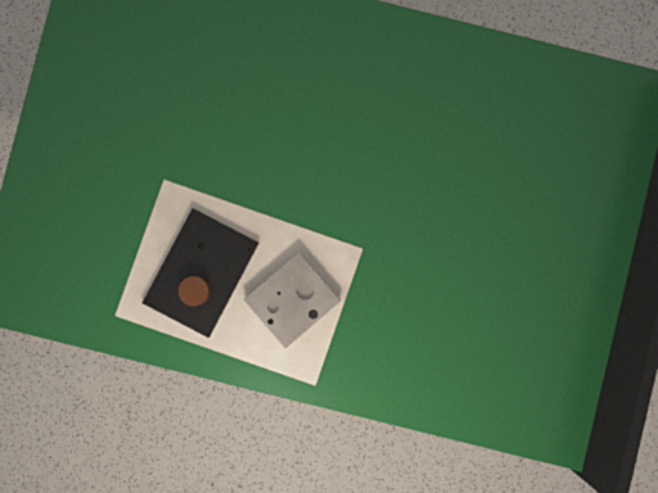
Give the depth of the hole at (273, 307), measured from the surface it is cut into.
0.7 cm

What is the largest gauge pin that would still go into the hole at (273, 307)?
2.0 cm

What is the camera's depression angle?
88 deg

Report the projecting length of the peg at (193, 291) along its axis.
2.4 cm

